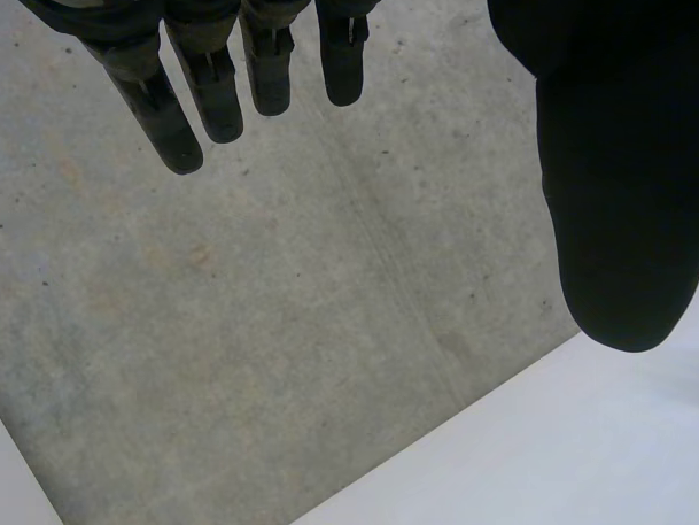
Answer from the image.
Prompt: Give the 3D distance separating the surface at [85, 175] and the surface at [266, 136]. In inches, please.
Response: 10.1

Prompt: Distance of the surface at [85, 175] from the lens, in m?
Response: 0.626

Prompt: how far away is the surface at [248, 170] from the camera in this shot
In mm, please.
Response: 672

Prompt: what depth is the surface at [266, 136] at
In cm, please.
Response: 68.0

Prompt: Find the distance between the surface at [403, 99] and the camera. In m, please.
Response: 0.728

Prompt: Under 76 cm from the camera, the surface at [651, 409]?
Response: Yep

